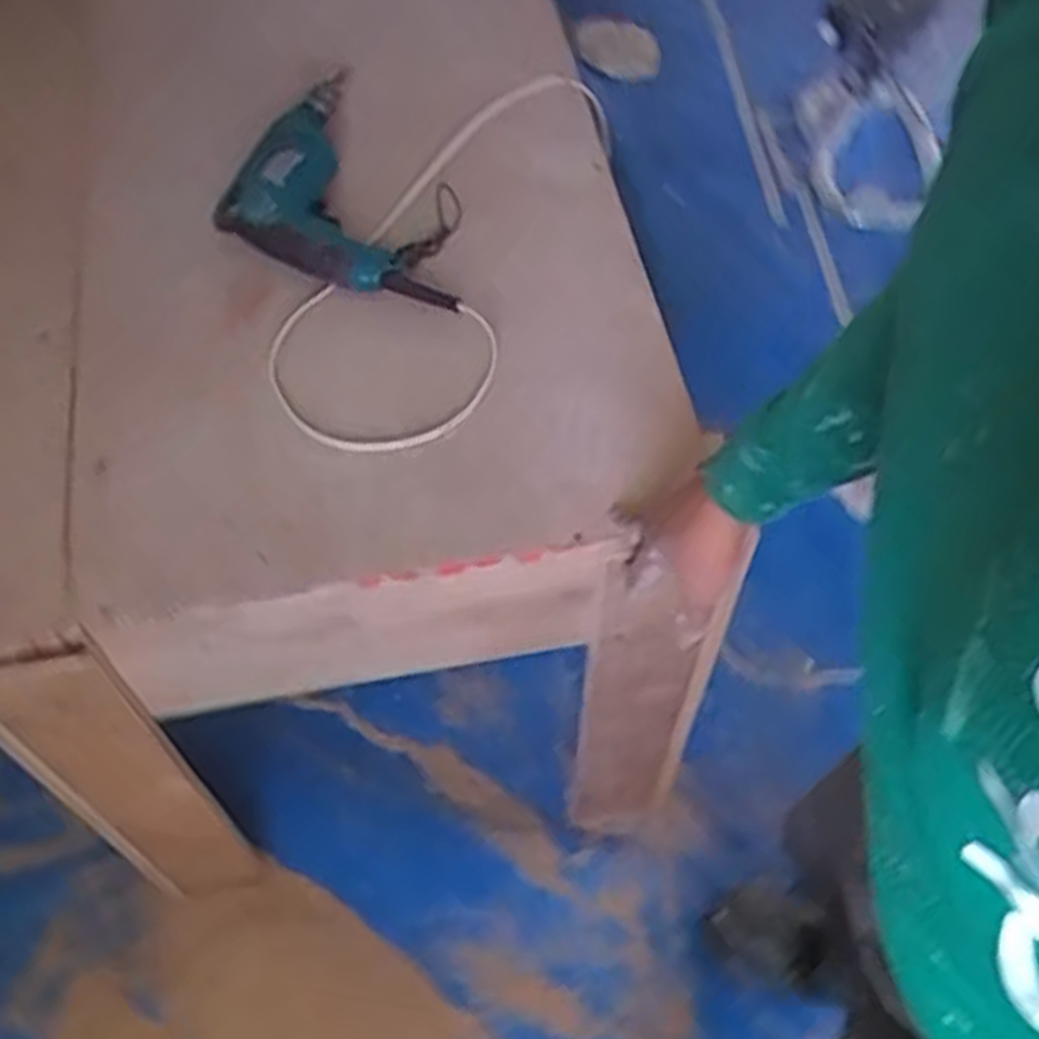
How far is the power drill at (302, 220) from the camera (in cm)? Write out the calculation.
Endpoints: (228, 189), (460, 311)
Physical size ≈ 24.4 cm
Size in the image = √((460 - 228)² + (311 - 189)²) = 262 px
Focal length ≈ 1080 px
Depth = focal length × physical size / size in the image = 1080 × 24.4 / 262 = 100.6 cm
